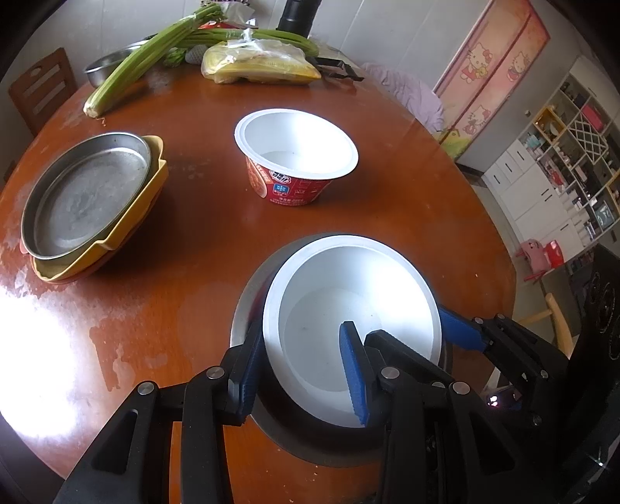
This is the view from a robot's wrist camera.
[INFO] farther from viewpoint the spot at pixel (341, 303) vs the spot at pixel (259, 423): The spot at pixel (341, 303).
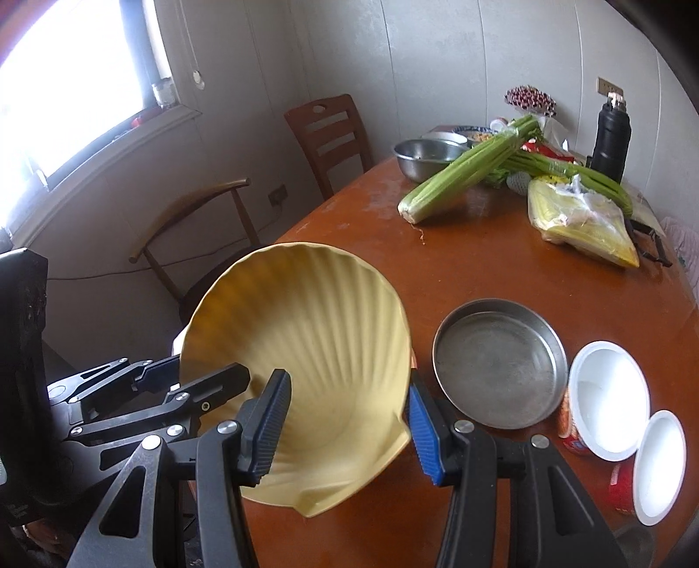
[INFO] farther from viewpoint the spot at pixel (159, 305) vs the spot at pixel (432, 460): The spot at pixel (159, 305).
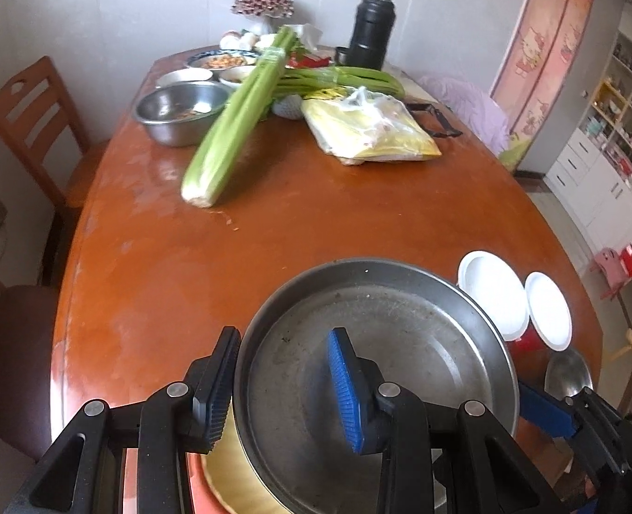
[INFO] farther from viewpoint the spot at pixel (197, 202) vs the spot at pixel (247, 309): The spot at pixel (197, 202).
